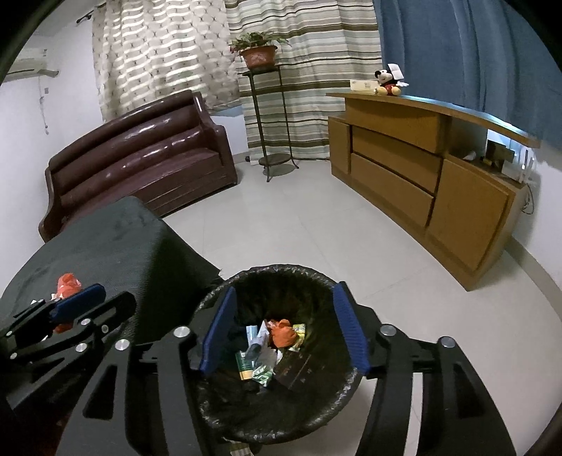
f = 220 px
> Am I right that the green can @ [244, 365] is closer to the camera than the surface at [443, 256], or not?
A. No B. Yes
B
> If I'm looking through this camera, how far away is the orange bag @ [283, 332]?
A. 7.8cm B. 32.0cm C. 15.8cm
B
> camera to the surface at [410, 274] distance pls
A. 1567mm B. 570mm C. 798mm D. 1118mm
C
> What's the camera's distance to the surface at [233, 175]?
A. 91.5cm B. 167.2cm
B
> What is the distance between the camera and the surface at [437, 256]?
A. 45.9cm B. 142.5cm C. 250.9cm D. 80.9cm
D
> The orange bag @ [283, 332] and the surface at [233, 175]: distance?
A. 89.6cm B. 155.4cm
B
